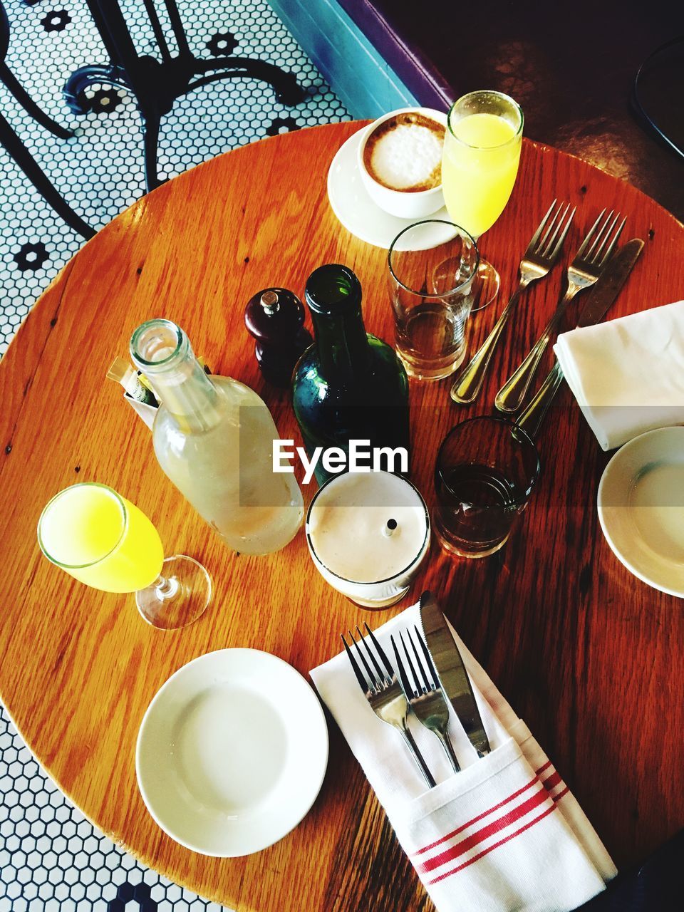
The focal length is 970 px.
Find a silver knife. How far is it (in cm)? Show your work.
Pixel: (586, 319)
Endpoints: (524, 429), (638, 239)
Apparent span = √((638 − 524)² + (429 − 239)²) = 222 px
True span ≈ 19.5 cm
Distance = focal length × true span ÷ apparent span = 970 × 19.5 ÷ 222 = 85.2 cm
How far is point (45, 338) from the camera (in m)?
0.895
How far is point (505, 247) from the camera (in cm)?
89.2
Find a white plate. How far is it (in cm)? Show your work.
Pixel: (231, 752)
Endpoints: (196, 850), (267, 653)
Apparent span = √((267 − 196)² + (850 − 653)²) = 209 px
True span ≈ 15.5 cm
Distance = focal length × true span ÷ apparent span = 970 × 15.5 ÷ 209 = 71.9 cm
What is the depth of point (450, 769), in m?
0.677
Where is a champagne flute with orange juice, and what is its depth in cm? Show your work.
Pixel: (482, 168)
Endpoints: (476, 308), (484, 91)
Apparent span = √((484 − 476)² + (308 − 91)²) = 217 px
True span ≈ 18.3 cm
Distance = focal length × true span ÷ apparent span = 970 × 18.3 ÷ 217 = 81.8 cm
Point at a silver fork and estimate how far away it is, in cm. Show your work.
Pixel: (575, 283)
Endpoints: (501, 410), (618, 212)
Apparent span = √((618 − 501)² + (410 − 212)²) = 230 px
True span ≈ 20.4 cm
Distance = focal length × true span ÷ apparent span = 970 × 20.4 ÷ 230 = 86.0 cm
